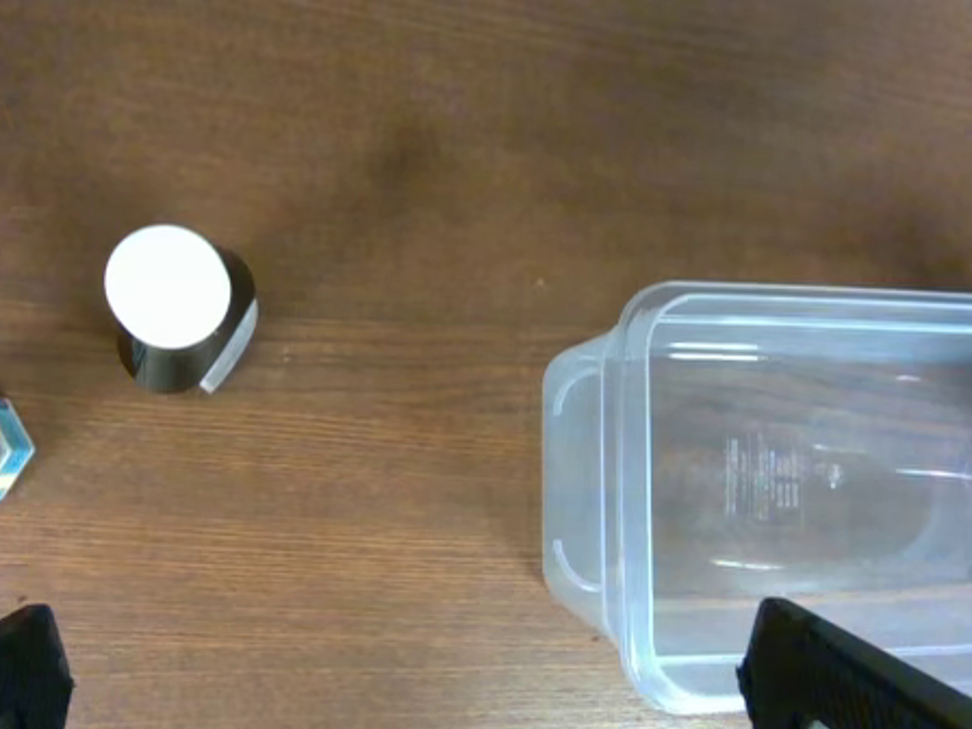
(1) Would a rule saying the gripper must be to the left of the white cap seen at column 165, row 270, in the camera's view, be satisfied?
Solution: No.
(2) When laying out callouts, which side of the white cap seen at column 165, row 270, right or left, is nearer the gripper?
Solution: Right.
